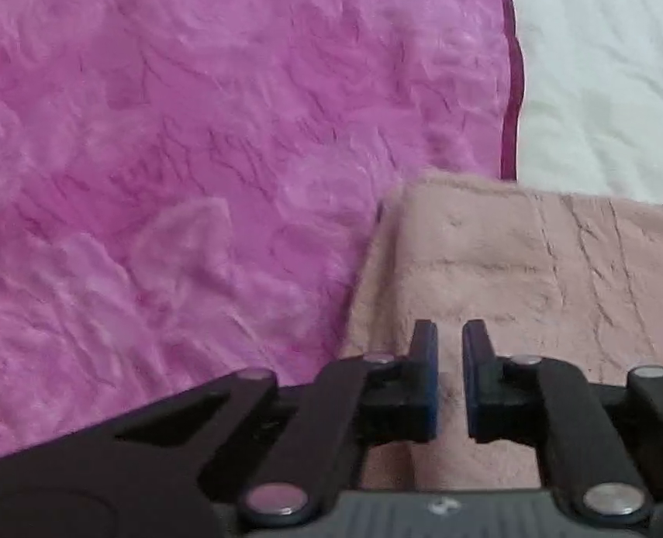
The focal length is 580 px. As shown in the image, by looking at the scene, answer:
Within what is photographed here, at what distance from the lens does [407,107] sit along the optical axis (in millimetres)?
324

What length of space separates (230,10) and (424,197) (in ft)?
0.60

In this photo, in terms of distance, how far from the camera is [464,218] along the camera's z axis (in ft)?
0.75

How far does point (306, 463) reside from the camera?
0.07 m

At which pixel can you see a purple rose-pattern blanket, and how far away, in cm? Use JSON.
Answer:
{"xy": [166, 103], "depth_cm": 27.5}

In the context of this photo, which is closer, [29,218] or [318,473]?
[318,473]

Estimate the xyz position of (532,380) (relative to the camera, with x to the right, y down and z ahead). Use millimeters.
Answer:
(36, 21, 99)

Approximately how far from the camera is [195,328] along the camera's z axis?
22.0 cm

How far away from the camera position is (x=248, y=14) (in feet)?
1.07

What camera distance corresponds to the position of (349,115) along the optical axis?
0.31 metres

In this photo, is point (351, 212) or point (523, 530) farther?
point (351, 212)

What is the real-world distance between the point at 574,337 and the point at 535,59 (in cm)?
24.1

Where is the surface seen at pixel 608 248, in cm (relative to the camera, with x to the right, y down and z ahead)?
(12.0, -0.7, 23.1)

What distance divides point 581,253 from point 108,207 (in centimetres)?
20.7

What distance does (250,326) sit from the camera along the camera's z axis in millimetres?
224

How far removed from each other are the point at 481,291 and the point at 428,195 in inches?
1.99

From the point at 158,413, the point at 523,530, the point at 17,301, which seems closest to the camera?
the point at 523,530

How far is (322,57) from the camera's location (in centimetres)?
33.2

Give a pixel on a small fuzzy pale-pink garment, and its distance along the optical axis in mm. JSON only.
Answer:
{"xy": [592, 289], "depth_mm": 215}
